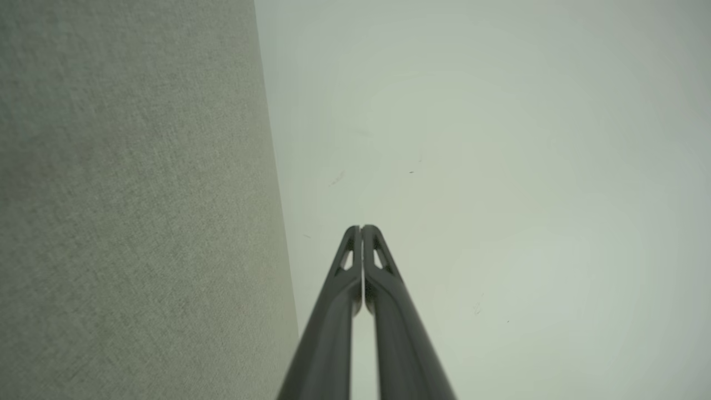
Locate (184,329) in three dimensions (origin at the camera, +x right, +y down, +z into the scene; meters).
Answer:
(-0.118, 0.081, 0.182)

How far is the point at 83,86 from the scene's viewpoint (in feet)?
0.37

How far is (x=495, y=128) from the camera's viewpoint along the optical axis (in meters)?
0.56

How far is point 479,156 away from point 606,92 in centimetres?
26.2

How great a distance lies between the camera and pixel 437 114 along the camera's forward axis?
56.0 centimetres

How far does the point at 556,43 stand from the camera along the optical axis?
481mm

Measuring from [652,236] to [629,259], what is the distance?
3.55 inches

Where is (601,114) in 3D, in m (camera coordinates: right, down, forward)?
(0.495, -0.196, 0.529)

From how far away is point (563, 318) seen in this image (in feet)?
2.58

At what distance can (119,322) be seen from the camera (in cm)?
13.4

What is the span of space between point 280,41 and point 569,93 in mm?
564

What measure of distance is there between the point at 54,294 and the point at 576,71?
0.74 m

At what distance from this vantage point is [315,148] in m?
0.59

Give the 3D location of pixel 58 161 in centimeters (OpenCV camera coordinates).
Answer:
(-12.2, -2.0, 10.5)

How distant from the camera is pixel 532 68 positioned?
50.5 centimetres

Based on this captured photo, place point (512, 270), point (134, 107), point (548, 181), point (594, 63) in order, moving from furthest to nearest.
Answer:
point (512, 270) → point (548, 181) → point (594, 63) → point (134, 107)

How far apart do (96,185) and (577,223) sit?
840mm

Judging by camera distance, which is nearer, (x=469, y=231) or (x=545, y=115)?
(x=545, y=115)

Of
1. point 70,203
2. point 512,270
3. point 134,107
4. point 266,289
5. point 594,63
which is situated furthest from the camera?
point 512,270

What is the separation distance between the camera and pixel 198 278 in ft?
0.65

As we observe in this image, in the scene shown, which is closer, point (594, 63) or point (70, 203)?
point (70, 203)

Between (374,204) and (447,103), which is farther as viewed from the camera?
(374,204)

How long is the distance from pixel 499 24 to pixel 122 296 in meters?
0.64
